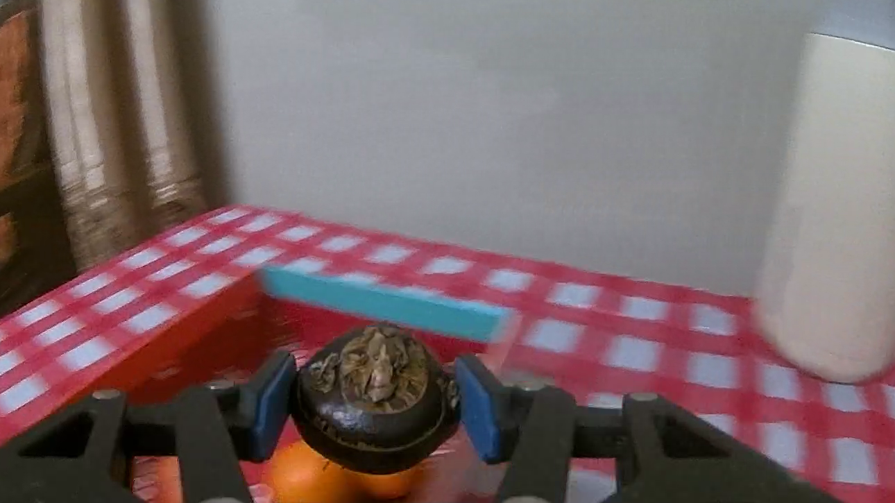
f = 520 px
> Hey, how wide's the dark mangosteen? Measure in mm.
36 mm
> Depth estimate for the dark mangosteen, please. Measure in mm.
109 mm
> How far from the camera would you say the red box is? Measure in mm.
274 mm
